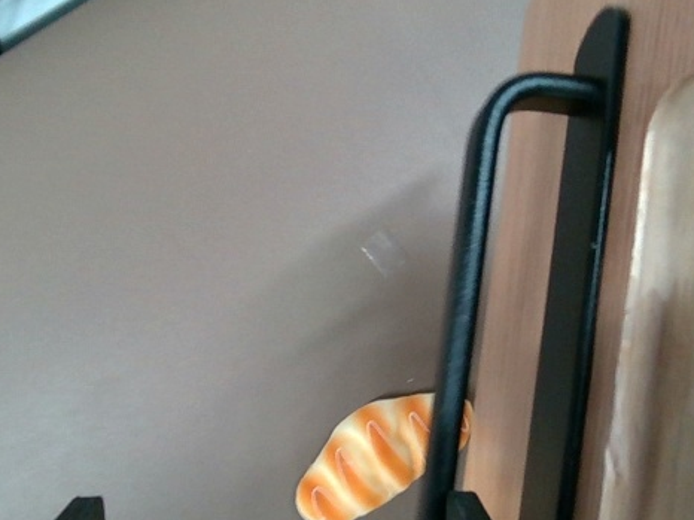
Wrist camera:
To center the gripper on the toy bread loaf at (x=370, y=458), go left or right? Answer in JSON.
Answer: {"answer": "right"}
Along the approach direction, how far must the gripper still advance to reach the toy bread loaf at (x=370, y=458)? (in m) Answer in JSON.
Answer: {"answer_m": 0.229}
